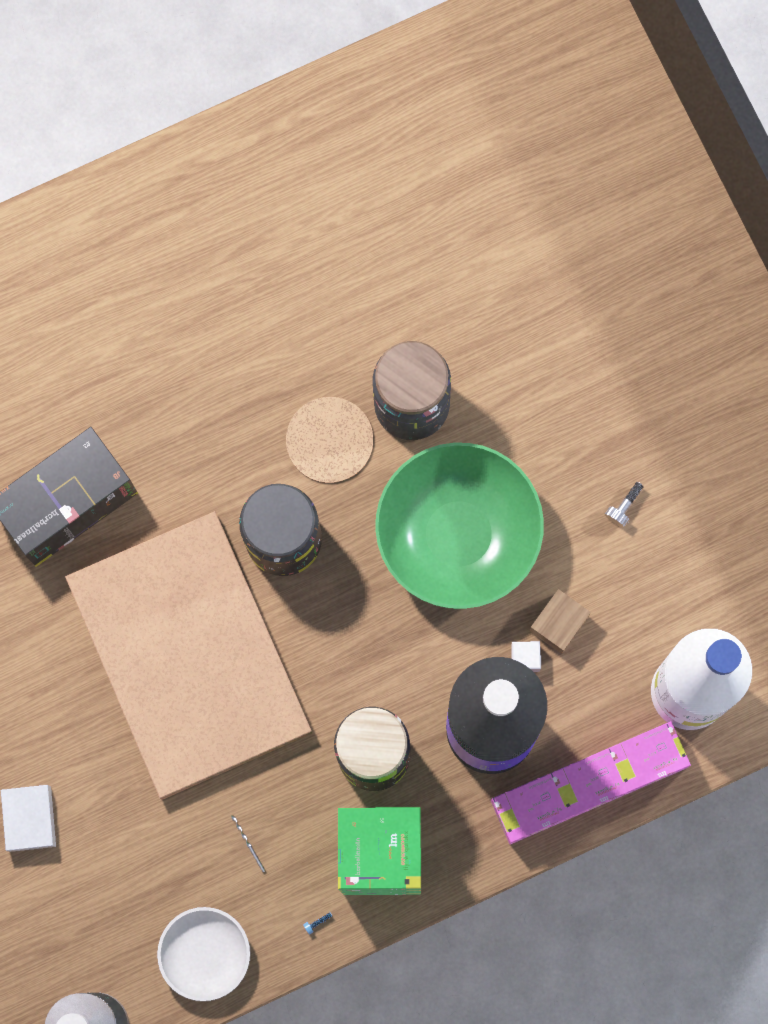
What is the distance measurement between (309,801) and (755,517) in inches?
20.51

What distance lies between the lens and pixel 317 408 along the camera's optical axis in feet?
8.792

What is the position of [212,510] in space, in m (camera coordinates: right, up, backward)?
(-0.170, 0.001, -2.668)

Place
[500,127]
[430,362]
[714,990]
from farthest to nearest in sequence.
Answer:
[714,990]
[500,127]
[430,362]

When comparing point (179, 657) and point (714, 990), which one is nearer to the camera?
point (179, 657)

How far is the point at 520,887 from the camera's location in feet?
10.956

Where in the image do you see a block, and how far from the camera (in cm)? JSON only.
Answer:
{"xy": [28, 818], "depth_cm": 259.4}

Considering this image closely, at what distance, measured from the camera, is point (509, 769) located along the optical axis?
2.611 metres

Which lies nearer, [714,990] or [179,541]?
[179,541]

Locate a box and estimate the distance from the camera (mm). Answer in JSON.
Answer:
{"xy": [188, 655], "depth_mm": 2621}

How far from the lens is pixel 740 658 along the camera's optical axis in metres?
2.335

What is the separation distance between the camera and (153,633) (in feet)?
8.611

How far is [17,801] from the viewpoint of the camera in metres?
2.597

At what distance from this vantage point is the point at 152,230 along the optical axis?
8.914 ft

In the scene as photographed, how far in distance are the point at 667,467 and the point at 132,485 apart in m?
0.529

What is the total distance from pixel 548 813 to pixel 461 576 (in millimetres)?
250

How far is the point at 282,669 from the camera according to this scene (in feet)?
8.587

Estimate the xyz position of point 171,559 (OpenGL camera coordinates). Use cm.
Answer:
(-20.8, -4.7, -263.7)

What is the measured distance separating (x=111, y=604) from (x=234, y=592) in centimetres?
12.1
